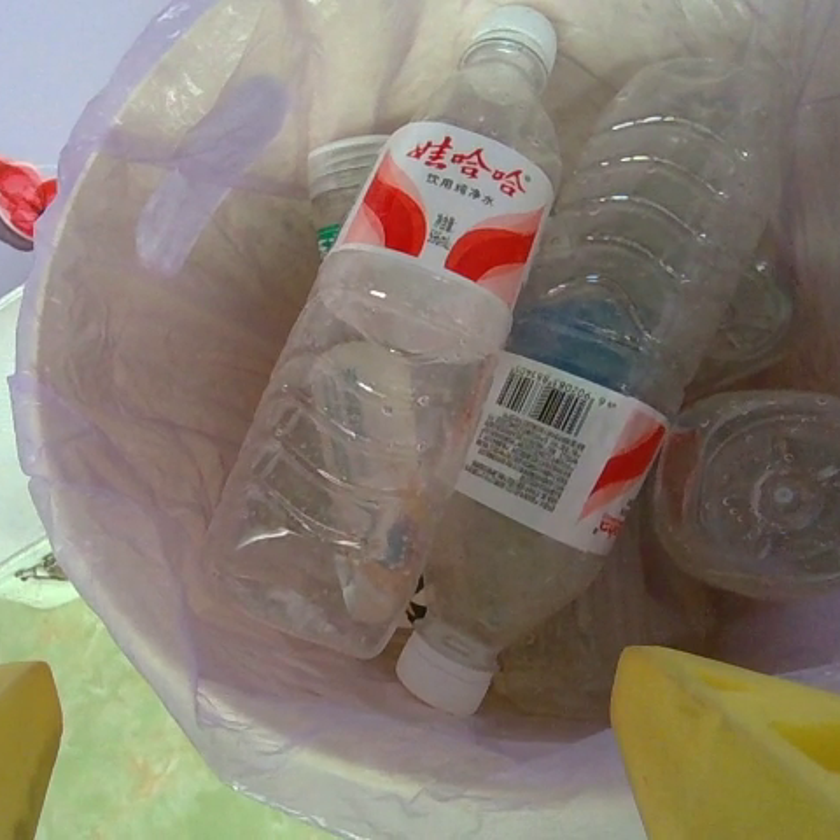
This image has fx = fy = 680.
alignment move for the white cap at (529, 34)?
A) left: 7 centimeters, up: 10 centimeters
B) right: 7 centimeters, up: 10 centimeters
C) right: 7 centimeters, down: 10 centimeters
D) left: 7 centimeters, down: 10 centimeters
B
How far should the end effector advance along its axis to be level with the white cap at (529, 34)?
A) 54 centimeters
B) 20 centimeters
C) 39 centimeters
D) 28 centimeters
B
